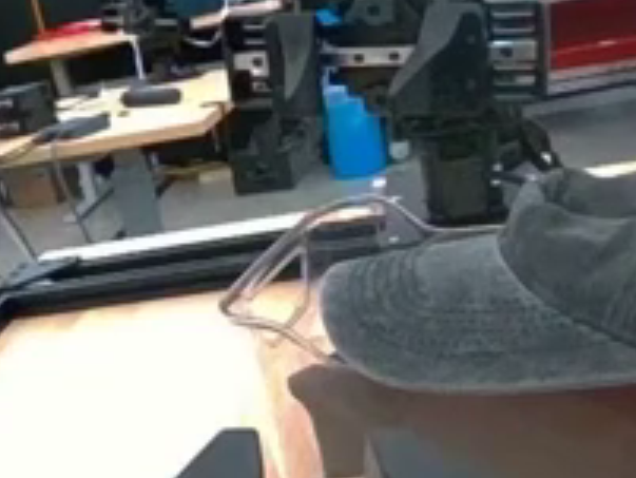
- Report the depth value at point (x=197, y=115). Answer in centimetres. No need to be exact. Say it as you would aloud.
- Two hundred eleven centimetres
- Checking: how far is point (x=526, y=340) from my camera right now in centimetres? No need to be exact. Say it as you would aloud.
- Thirty-eight centimetres
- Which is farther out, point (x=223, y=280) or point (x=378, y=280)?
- Point (x=223, y=280)
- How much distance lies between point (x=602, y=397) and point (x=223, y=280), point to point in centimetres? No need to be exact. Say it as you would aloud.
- Forty-five centimetres
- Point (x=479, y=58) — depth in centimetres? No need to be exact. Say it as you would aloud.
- Fifty-seven centimetres
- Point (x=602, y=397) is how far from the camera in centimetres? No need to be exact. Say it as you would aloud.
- Thirty-eight centimetres
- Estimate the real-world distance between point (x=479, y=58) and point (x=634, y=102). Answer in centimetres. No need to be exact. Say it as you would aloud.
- Three hundred forty-three centimetres
